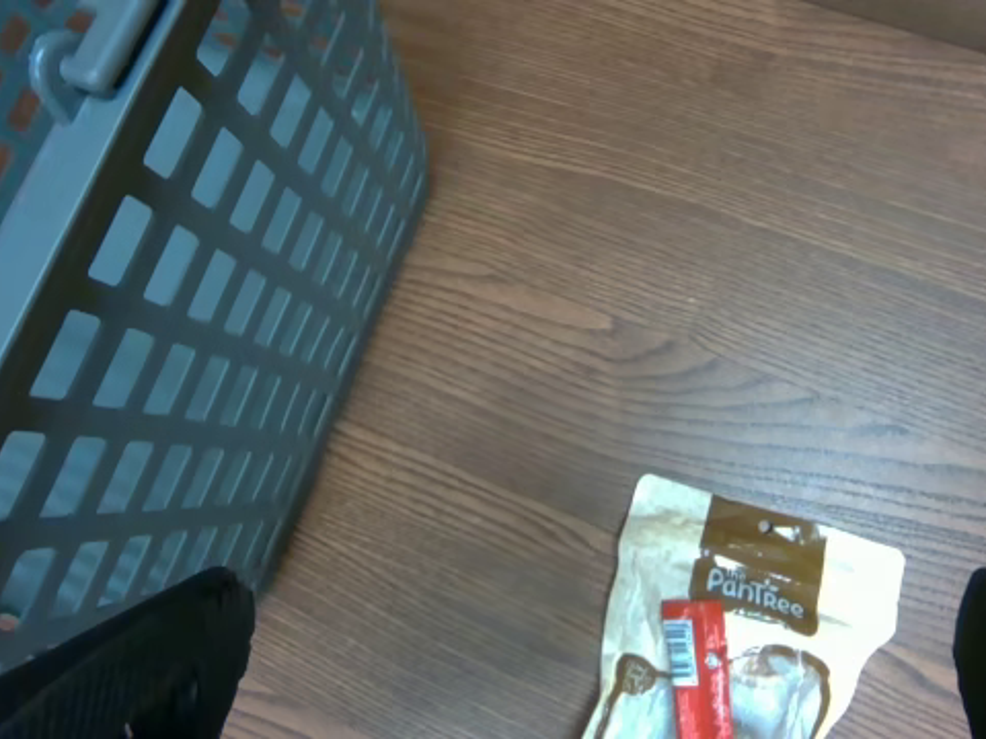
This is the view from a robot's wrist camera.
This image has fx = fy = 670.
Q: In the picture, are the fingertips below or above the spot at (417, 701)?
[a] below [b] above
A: b
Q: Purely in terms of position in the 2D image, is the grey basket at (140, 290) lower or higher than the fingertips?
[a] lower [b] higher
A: b
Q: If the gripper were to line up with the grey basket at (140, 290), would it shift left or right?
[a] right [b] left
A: b
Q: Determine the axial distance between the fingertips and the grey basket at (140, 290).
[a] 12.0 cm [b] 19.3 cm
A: a
